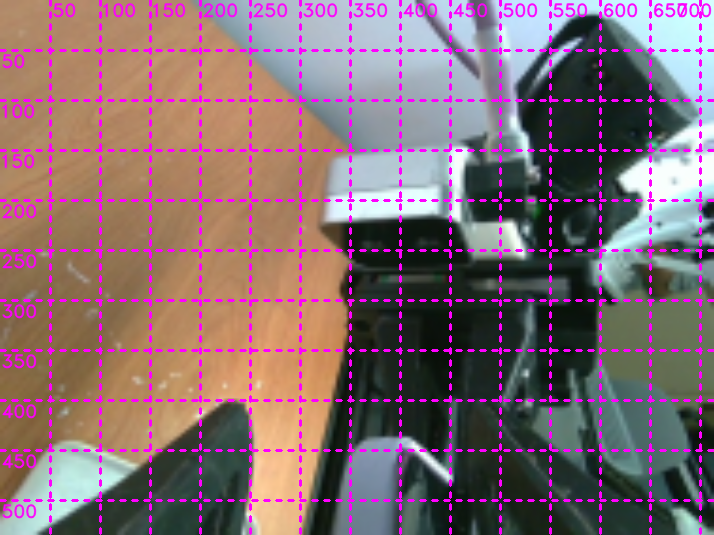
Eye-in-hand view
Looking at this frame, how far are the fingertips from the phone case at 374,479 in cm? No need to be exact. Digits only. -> 1
